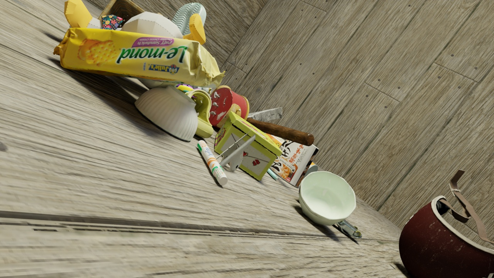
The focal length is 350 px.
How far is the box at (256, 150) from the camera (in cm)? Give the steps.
Edge pixels: (219, 129), (271, 164)
True span parallel to the image plane ≈ 14.3 cm
Apparent span = √((271 - 219)² + (164 - 129)²) = 63 px
Distance = focal length · true span / apparent span = 350 · 14.3 / 63 = 79.4 cm
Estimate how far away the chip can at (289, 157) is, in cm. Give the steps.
Edge pixels: (268, 135), (318, 148)
True span parallel to the image plane ≈ 17.6 cm
Apparent span = √((318 - 268)² + (148 - 135)²) = 52 px
Distance = focal length · true span / apparent span = 350 · 17.6 / 52 = 118.5 cm
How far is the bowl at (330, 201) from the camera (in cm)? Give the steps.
Edge pixels: (298, 199), (356, 199)
True span parallel to the image plane ≈ 11.8 cm
Apparent span = 356 - 298 = 58 px
Distance = focal length · true span / apparent span = 350 · 11.8 / 58 = 71.2 cm
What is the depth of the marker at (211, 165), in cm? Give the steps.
Edge pixels: (199, 140), (224, 184)
True span parallel to the image plane ≈ 8.2 cm
Apparent span = √((224 - 199)² + (184 - 140)²) = 51 px
Distance = focal length · true span / apparent span = 350 · 8.2 / 51 = 56.3 cm
